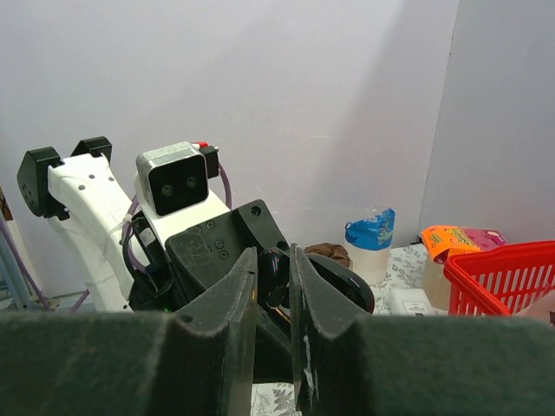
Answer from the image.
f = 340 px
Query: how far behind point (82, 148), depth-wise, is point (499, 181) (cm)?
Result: The gap is 33.5 cm.
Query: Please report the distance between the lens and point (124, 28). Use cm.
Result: Approximately 62.4 cm.
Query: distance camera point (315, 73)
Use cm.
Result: Estimated at 76.3 cm.
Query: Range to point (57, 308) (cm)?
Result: About 75.1 cm.
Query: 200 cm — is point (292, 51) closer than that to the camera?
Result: Yes.
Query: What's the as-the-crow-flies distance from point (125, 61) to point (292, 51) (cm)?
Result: approx 33.9 cm
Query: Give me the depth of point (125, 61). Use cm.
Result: The depth is 64.7 cm.
